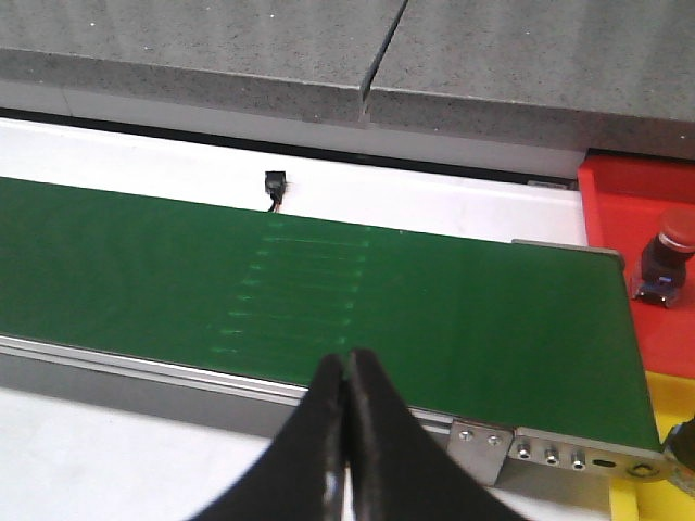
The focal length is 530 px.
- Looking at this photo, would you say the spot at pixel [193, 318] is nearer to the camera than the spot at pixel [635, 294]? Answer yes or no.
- yes
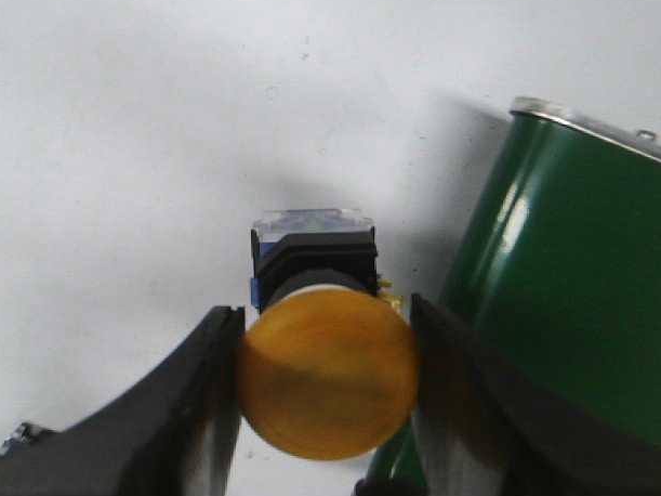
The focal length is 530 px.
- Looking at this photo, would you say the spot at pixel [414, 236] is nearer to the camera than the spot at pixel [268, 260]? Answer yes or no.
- no
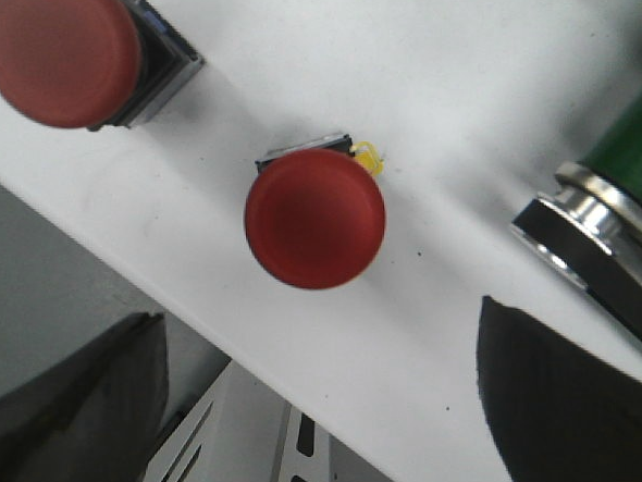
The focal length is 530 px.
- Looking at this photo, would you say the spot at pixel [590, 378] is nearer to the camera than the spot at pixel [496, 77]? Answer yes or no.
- yes
